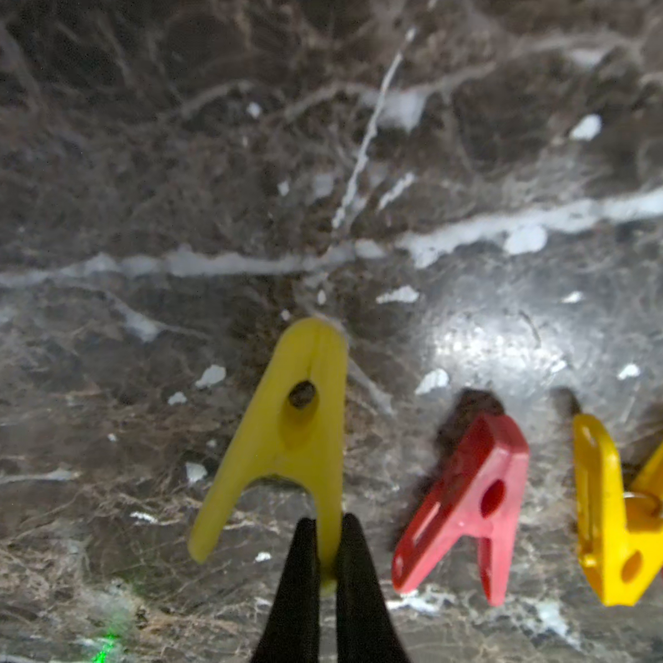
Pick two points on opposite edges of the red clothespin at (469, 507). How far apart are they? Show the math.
True size ~ 2.3 cm
Opposite edges: (425, 499), (518, 516)
Apparent size = sqrt((518 - 425)**2 + (516 - 499)**2) = 95 px
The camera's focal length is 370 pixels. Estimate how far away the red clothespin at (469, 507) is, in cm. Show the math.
Depth = focal length * true size / apparent size = 370 * 2.3 / 95 = 9.0 cm
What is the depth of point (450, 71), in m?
0.07
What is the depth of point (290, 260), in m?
0.08
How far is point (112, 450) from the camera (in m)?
0.10
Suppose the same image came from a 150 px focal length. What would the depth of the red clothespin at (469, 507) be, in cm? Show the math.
Depth = focal length * true size / apparent size = 150 * 2.3 / 95 = 3.6 cm
